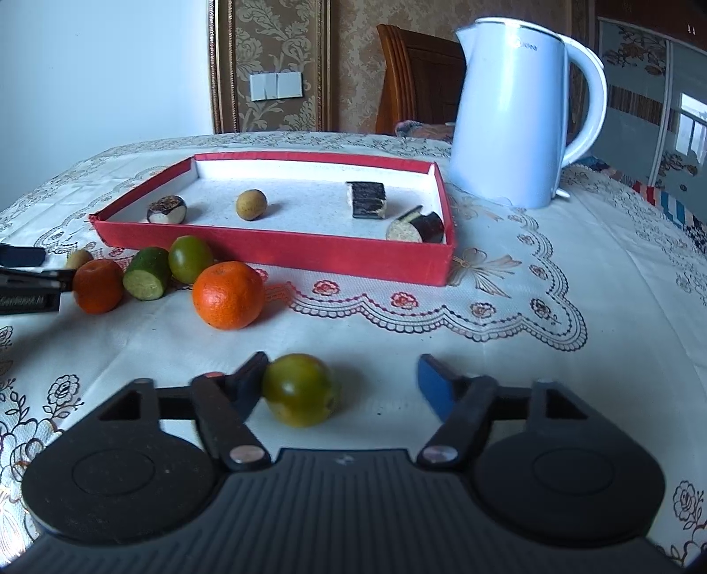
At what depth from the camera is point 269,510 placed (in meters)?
0.042

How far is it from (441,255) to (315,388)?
0.129m

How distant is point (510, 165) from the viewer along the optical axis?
1.104 ft

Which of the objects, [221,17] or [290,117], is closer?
[221,17]

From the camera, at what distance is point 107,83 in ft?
2.332

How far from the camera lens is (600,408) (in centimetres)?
13.2

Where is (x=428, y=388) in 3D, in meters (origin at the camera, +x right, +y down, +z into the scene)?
(0.032, 0.041, 0.116)

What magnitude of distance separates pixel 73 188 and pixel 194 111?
56.2 centimetres

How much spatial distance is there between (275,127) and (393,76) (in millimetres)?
483

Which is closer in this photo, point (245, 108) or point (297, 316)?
point (297, 316)

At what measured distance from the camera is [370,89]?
3.758 feet

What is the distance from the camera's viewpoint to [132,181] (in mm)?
432

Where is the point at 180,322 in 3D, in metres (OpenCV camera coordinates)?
(-0.103, 0.027, 0.190)

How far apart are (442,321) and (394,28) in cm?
129.9

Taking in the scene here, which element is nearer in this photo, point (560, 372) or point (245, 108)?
point (560, 372)

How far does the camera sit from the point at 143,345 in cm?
17.2

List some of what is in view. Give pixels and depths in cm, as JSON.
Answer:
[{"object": "red tray", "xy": [274, 247], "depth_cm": 22.4}, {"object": "green fruit", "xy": [300, 389], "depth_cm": 11.3}, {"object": "bigger orange", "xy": [227, 293], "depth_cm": 17.1}, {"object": "white kettle", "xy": [517, 115], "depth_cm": 30.6}]

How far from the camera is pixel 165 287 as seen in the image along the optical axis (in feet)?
0.682
